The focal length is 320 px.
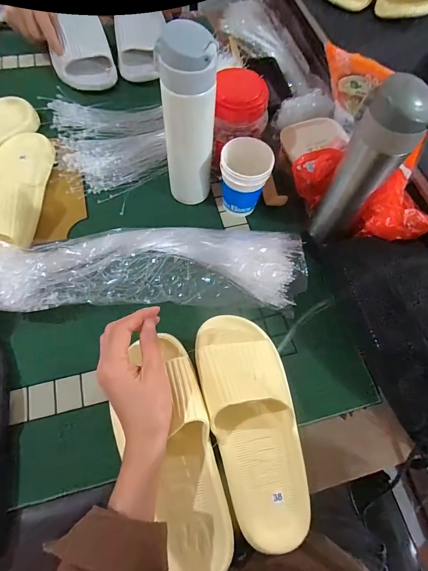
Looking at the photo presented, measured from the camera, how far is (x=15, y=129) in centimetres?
54.5

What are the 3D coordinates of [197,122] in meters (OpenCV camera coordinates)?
(-0.020, -0.196, 0.379)

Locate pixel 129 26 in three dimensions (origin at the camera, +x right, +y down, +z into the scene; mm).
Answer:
(-170, -523, 637)

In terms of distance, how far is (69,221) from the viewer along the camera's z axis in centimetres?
49.4

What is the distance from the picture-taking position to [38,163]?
0.52 m

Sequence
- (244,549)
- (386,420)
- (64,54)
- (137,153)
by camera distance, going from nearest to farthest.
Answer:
(244,549) < (386,420) < (137,153) < (64,54)

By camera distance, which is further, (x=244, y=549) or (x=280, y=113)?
(x=280, y=113)

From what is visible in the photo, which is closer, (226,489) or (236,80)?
(226,489)

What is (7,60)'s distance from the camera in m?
0.65

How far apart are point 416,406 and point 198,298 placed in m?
0.30

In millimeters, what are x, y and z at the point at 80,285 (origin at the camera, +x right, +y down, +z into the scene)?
(-177, 0, 419)

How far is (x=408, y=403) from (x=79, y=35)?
2.764ft

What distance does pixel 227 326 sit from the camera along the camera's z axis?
41.4cm

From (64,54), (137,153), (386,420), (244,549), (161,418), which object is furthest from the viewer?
(64,54)

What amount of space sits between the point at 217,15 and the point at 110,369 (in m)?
0.86

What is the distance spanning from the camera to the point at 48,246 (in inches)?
16.56

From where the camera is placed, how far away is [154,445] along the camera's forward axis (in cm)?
29.0

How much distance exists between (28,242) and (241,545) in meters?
0.47

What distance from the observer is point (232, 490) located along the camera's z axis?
0.34 m

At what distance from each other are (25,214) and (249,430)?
42.6 cm

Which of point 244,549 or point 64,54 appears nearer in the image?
point 244,549

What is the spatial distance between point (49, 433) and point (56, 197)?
1.141ft

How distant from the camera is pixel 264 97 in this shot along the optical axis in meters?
0.44
